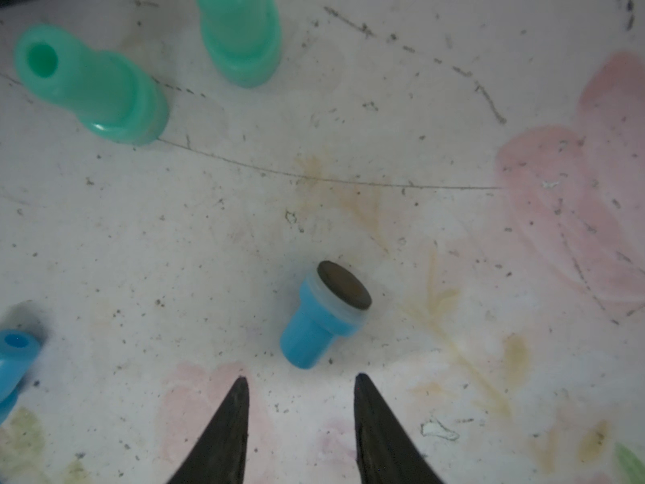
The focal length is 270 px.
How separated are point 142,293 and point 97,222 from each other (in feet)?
0.11

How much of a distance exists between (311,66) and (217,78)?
0.120 feet

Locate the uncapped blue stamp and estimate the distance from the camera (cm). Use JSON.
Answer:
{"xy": [324, 316], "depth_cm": 9.3}

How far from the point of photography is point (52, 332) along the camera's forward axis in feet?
0.35

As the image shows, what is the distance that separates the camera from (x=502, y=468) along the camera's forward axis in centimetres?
13.9

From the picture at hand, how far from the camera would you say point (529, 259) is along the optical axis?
0.406 ft

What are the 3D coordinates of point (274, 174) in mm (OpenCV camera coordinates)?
(-20, -25, 107)

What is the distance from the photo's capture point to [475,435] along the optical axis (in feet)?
0.44

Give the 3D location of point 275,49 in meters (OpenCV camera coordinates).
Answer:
(-0.016, -0.060, 0.088)

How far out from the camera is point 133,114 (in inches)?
3.30

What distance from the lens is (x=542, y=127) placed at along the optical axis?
0.379ft

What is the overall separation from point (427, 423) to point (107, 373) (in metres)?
0.15

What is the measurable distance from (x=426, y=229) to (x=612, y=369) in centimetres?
10.7

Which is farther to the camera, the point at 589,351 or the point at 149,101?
the point at 589,351

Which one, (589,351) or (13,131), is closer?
(13,131)

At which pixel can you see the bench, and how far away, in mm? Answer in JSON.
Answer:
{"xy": [167, 218], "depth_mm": 106}

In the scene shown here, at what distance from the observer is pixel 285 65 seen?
0.10 m

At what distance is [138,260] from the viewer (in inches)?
4.21

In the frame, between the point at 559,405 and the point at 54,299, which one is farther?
the point at 559,405
